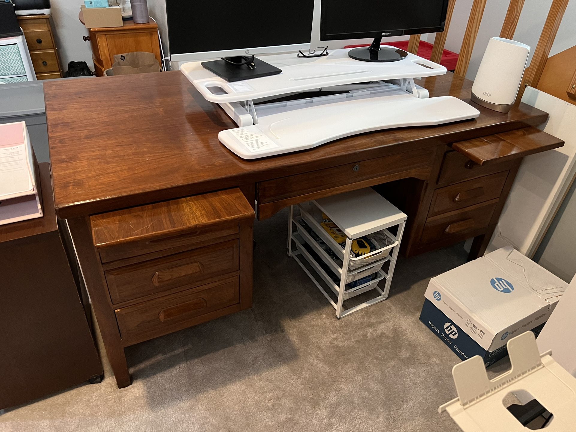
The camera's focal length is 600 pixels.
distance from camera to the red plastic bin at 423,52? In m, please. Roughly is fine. Estimated at 2.80 metres.
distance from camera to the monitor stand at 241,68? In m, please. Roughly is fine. Estimated at 1.75 metres.
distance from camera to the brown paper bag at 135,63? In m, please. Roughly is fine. Estimated at 2.88 metres.
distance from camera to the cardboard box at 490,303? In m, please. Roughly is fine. Estimated at 1.82 metres.
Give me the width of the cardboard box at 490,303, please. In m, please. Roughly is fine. Approximately 0.31 metres.
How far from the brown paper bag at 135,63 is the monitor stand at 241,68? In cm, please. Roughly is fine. Roughly 131 centimetres.
